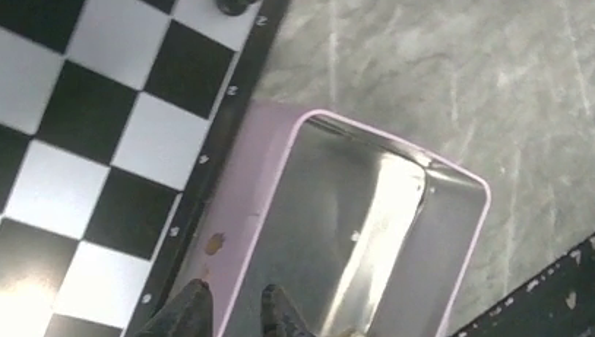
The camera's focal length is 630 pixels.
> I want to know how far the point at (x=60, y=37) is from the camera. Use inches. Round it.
9 in.
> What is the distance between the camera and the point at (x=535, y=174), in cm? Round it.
39 cm.
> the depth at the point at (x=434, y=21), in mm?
335 mm.
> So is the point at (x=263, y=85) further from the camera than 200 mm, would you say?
Yes.
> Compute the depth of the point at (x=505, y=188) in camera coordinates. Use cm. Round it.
38 cm.
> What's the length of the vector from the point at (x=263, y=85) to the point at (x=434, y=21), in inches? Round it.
4 in.
